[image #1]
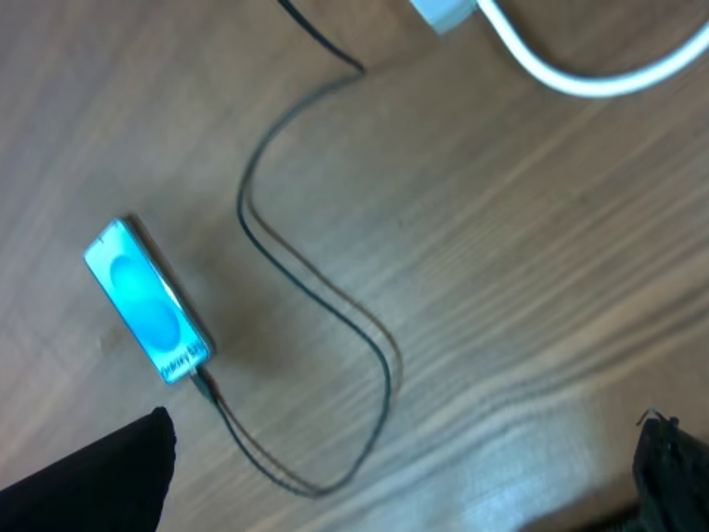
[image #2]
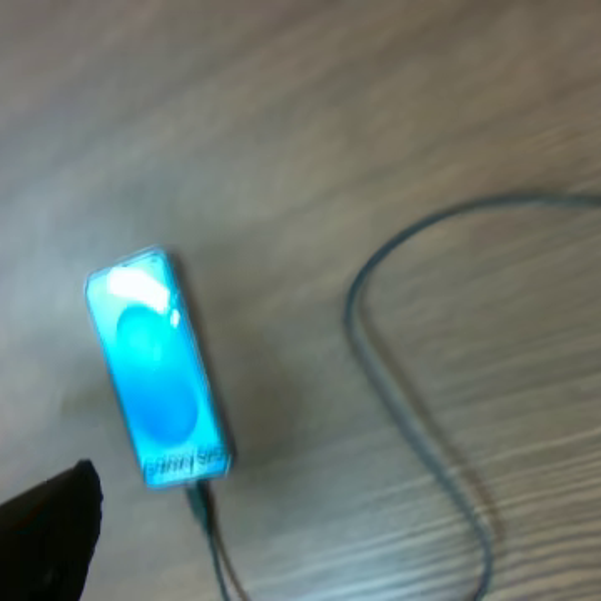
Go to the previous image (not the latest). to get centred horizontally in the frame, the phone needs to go right.
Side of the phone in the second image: left.
